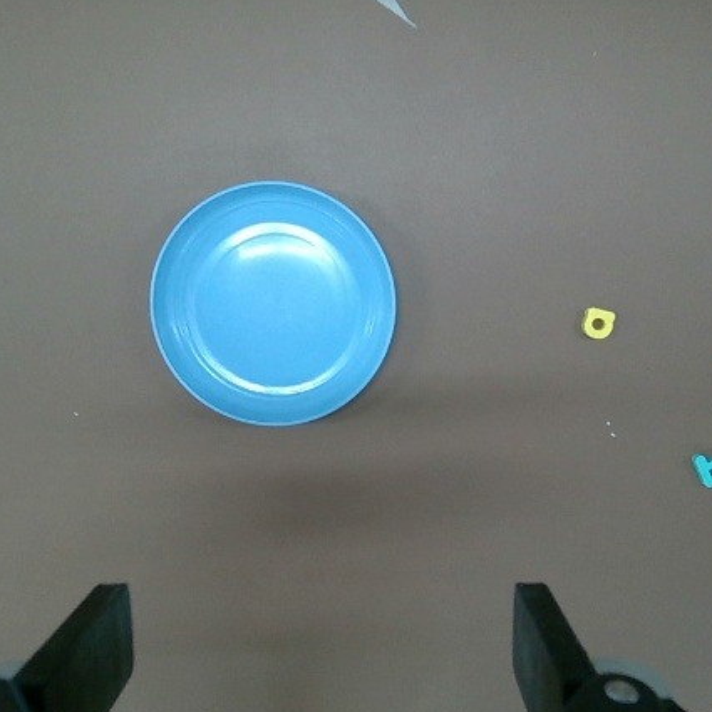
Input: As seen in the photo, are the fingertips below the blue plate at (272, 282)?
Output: Yes.
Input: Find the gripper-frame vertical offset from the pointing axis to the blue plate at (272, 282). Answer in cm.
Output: 8.7cm up.
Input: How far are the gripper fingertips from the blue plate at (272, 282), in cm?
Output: Roughly 39.6cm.
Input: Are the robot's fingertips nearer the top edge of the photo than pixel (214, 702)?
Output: Yes.
